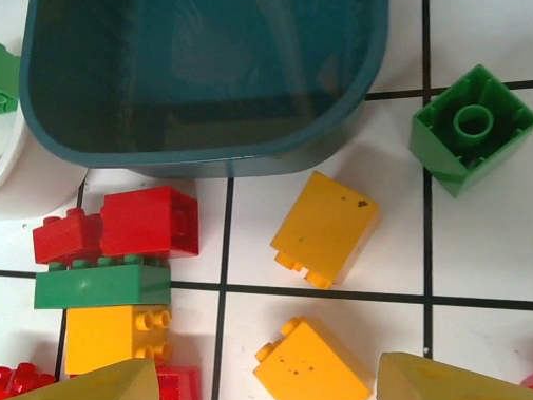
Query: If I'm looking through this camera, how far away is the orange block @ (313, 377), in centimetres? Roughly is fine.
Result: Close to 17 centimetres.
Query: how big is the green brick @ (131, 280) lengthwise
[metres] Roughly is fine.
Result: Best guess, 0.07 metres.
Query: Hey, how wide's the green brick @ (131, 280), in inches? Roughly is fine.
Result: 1 inch, roughly.
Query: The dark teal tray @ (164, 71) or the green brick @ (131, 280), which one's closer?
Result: The green brick, by the look of it.
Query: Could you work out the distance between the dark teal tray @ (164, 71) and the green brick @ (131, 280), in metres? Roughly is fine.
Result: 0.13 metres or so.
